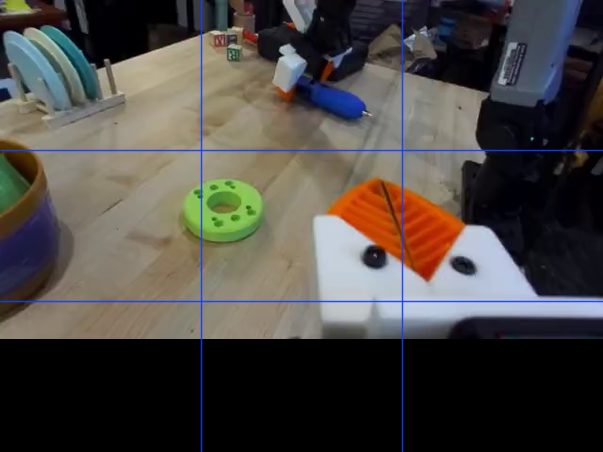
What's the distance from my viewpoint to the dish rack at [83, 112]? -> Around 52.6 cm
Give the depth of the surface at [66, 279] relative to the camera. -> Around 30.8 cm
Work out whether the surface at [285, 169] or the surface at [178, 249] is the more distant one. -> The surface at [285, 169]
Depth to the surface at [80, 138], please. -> Around 48.4 cm
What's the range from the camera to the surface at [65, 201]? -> Around 38.4 cm
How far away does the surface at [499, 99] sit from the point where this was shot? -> Around 39.4 cm
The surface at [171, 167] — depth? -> Around 45.8 cm
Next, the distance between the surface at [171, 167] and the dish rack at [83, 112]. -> Around 19.3 cm
